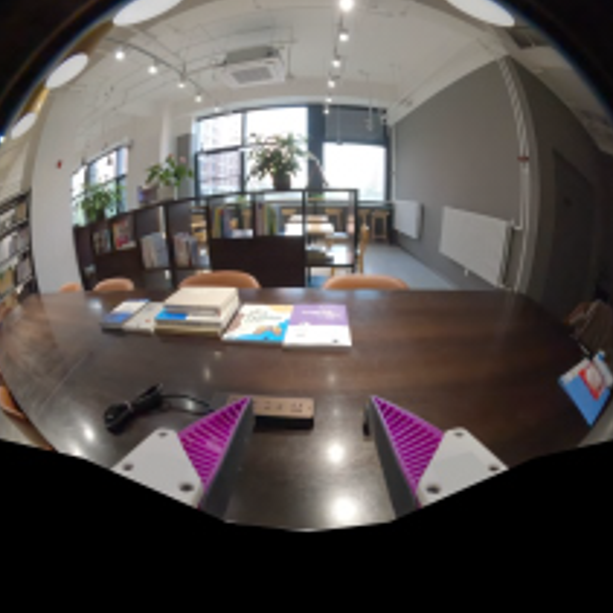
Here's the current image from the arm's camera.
Prompt: How far does the spot at [434, 260] lie from the point of view of this shot (cm)?
Response: Roughly 397.9 centimeters.

Prompt: Find the distance between the small dark rectangular block near [283, 411] and the camera. Report lengths in cm.
Response: Roughly 47.5 centimeters.

Prompt: How far off is the long dark wooden table near [419, 341] from whoever took this picture (cm)?
Response: Roughly 74.6 centimeters.

